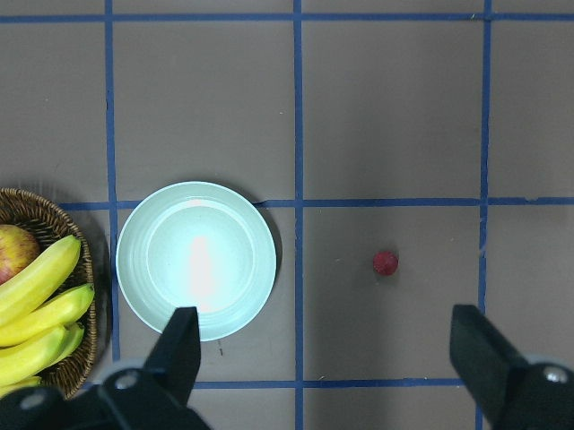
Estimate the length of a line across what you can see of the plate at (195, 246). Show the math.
True size: about 19.5 cm
Opposite edges: (117, 243), (275, 276)
Apparent size = sqrt((275 - 117)^2 + (276 - 243)^2) = 161 px
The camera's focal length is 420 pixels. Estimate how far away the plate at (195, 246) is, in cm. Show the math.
Depth = focal length * true size / apparent size = 420 * 19.5 / 161 = 50.9 cm
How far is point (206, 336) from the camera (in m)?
0.520
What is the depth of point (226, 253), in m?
0.530
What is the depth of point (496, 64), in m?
0.524
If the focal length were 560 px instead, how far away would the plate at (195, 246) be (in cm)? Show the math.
Depth = focal length * true size / apparent size = 560 * 19.5 / 161 = 67.8 cm
